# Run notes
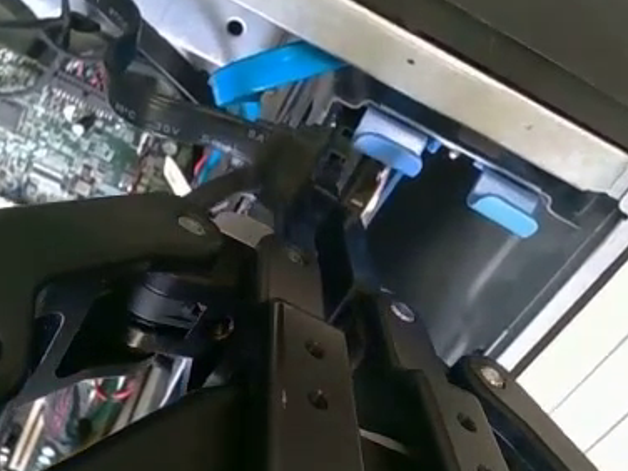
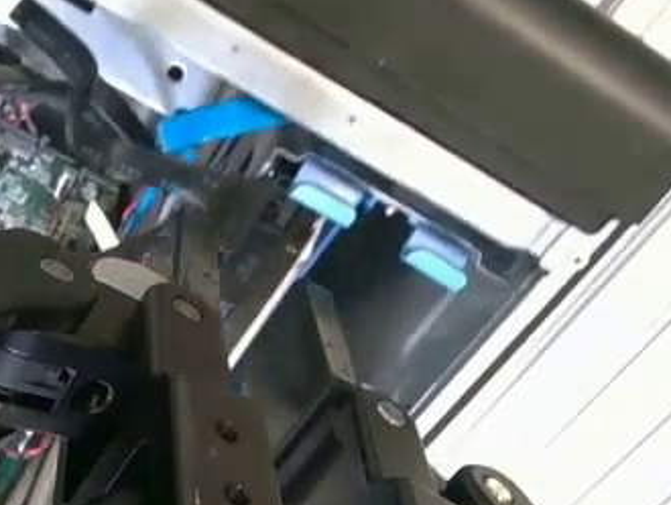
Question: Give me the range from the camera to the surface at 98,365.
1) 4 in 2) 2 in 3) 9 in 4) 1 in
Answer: 1

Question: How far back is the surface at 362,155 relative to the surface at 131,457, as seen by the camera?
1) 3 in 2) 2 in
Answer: 1

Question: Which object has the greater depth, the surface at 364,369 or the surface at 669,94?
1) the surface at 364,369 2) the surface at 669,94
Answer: 1

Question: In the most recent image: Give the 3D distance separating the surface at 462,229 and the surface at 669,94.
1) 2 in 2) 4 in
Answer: 1

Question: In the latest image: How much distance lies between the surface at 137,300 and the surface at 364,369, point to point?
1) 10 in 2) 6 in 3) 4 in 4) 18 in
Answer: 2

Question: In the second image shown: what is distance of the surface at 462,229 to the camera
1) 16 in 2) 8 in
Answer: 2

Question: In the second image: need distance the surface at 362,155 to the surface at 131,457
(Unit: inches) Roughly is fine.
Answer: 4 in

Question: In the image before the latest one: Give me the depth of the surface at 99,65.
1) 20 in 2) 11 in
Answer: 2

